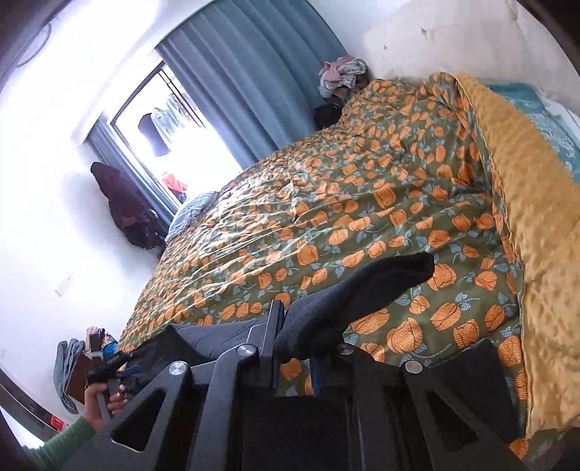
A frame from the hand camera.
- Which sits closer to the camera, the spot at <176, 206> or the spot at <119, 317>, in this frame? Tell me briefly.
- It's the spot at <119, 317>.
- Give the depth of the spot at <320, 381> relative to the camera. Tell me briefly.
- Its depth is about 2.7 inches.
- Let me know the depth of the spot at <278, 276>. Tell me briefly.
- Maybe 18.6 inches.
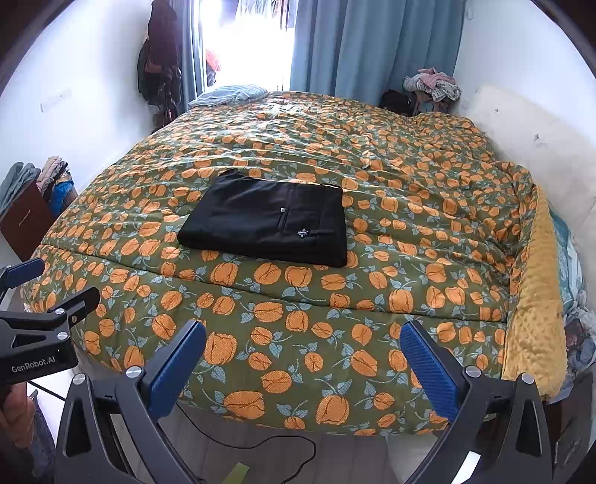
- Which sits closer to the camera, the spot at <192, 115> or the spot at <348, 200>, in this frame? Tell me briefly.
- It's the spot at <348, 200>.
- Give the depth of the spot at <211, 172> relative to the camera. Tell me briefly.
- Its depth is about 21.9 inches.
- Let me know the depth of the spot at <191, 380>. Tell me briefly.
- Maybe 9.9 inches.
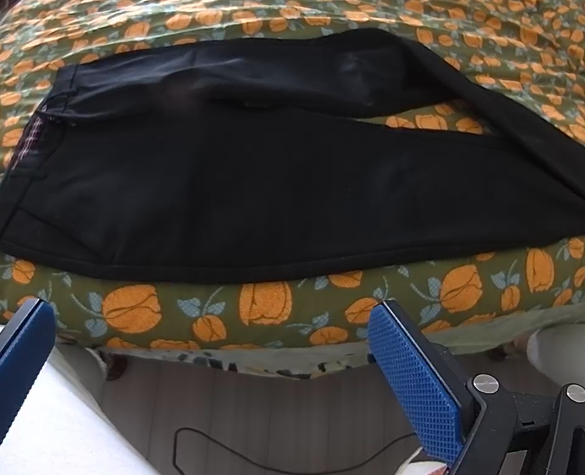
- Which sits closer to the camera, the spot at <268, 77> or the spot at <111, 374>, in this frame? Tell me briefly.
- It's the spot at <268, 77>.
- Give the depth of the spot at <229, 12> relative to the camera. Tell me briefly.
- Its depth is about 22.0 inches.
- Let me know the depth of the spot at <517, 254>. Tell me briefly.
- Maybe 14.3 inches.
